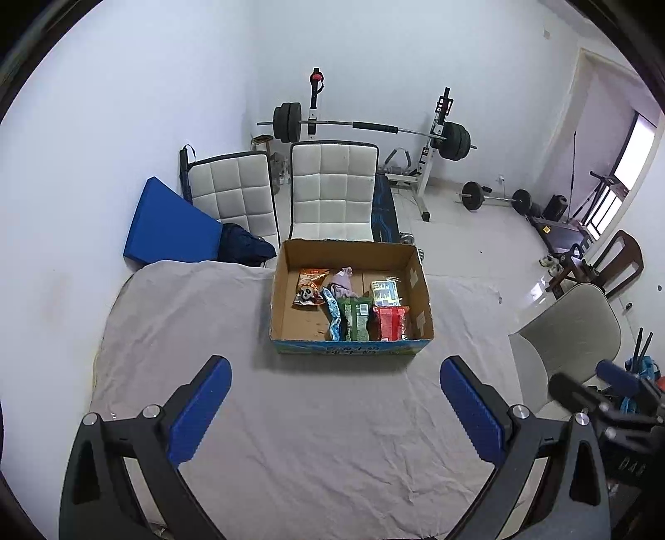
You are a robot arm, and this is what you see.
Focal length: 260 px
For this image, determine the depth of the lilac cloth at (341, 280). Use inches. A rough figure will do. 23 inches
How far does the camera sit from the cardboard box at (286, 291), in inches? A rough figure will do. 23 inches
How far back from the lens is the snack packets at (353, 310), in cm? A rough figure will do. 53 centimetres
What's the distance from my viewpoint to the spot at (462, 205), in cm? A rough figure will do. 203 centimetres
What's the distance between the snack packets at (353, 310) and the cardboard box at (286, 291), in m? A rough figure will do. 0.16 metres
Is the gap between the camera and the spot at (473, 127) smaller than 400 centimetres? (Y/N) Y
